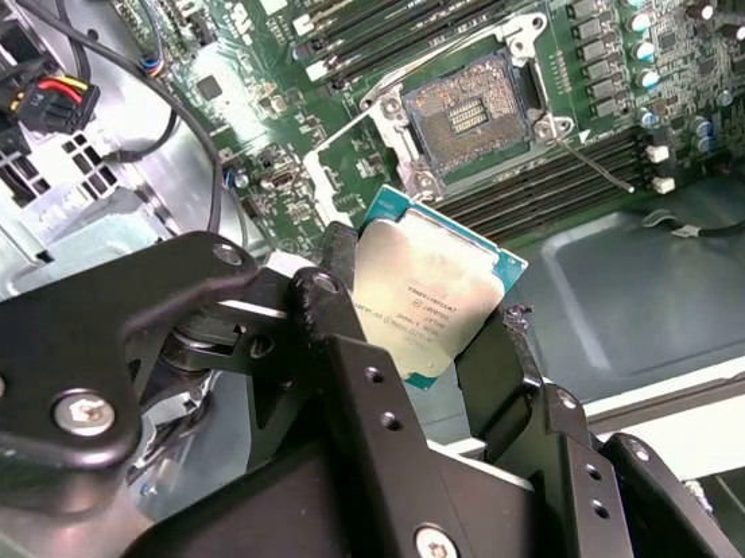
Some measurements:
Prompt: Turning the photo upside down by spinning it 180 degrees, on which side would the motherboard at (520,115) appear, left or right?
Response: Left

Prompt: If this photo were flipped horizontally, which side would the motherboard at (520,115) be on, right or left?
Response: Left

